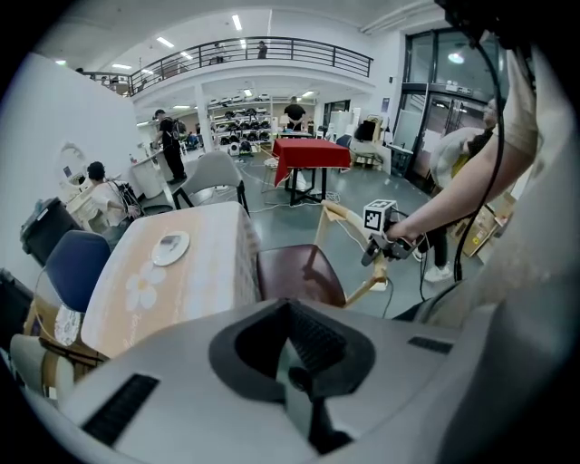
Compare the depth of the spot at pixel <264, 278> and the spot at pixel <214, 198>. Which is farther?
spot at pixel <214, 198>
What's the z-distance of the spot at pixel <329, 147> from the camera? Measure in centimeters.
119.2
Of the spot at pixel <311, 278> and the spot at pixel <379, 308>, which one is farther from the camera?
spot at pixel <379, 308>
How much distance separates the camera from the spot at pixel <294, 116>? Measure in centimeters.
261.7
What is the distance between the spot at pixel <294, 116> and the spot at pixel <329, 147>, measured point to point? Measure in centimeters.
235.6
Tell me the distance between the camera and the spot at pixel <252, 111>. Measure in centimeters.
325.5
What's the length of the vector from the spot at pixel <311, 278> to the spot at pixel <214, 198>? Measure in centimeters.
187.4
